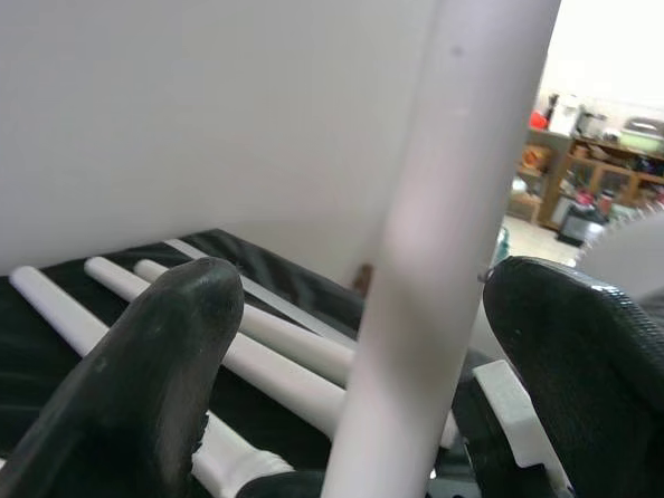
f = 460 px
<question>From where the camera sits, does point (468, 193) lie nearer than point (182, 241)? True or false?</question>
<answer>True</answer>
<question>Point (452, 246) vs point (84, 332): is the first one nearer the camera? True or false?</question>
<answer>True</answer>
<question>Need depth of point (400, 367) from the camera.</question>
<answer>0.110 meters</answer>
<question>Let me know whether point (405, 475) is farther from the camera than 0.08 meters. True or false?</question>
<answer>True</answer>
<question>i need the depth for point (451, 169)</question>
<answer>0.102 meters</answer>
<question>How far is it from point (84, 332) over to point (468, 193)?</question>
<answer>0.425 meters</answer>
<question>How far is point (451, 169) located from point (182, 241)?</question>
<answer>0.673 meters</answer>
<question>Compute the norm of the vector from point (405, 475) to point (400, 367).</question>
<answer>0.034 meters</answer>
